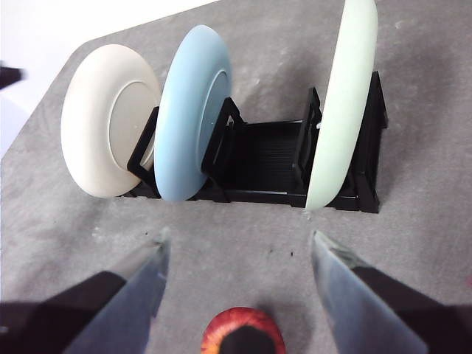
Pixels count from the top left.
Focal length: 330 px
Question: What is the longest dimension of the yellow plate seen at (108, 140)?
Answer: roughly 7.6 inches

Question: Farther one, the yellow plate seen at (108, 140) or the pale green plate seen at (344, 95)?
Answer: the yellow plate

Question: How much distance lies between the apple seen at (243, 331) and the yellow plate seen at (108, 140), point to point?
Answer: roughly 10.7 inches

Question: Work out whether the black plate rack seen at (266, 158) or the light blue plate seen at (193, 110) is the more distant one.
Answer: the black plate rack

